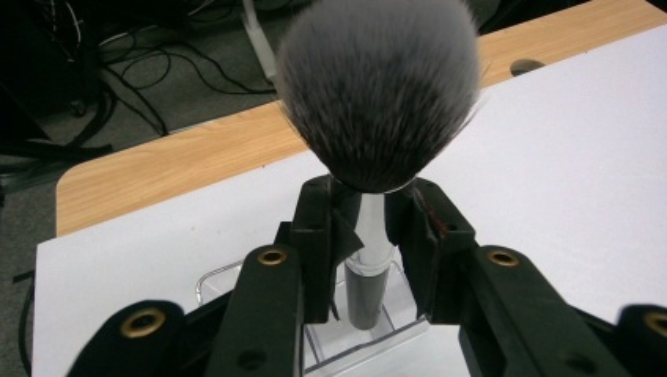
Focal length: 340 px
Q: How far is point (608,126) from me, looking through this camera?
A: I'd estimate 35.0 centimeters.
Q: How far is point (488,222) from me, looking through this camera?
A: I'd estimate 29.5 centimeters.
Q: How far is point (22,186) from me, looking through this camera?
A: I'd estimate 118.1 centimeters.
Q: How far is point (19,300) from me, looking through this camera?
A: I'd estimate 97.8 centimeters.
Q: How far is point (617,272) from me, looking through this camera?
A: I'd estimate 27.0 centimeters.
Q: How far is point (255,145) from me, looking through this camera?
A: I'd estimate 37.3 centimeters.
